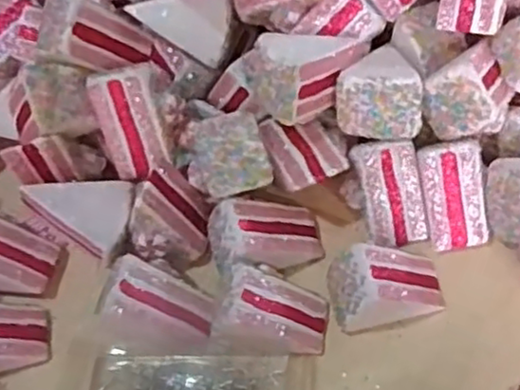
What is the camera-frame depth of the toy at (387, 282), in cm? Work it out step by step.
Opposite edges: (328, 287), (441, 287)
True span across the view ~ 9.0 cm
Apparent span = 441 - 328 = 113 px
Focal length ~ 660 px
Depth = focal length * true span / apparent span = 660 * 9.0 / 113 = 52.6 cm
